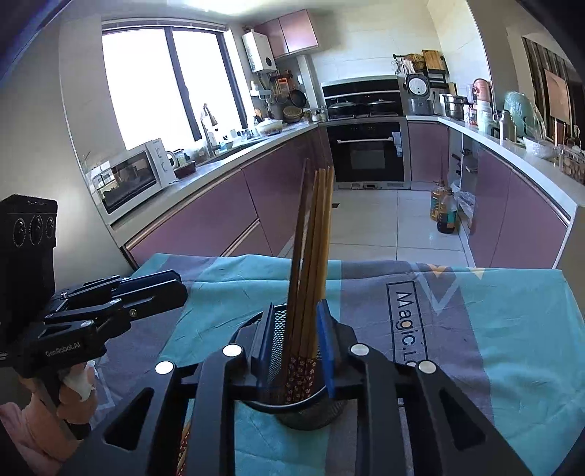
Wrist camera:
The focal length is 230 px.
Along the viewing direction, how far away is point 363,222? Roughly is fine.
It's about 1.72 m away.

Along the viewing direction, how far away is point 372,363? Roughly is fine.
It's about 0.07 m away.

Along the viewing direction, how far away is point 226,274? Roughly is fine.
It's about 0.35 m away.

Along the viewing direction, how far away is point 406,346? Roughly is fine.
It's about 0.20 m away.

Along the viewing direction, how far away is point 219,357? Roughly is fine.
It's about 0.07 m away.

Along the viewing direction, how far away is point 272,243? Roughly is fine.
It's about 1.40 m away.

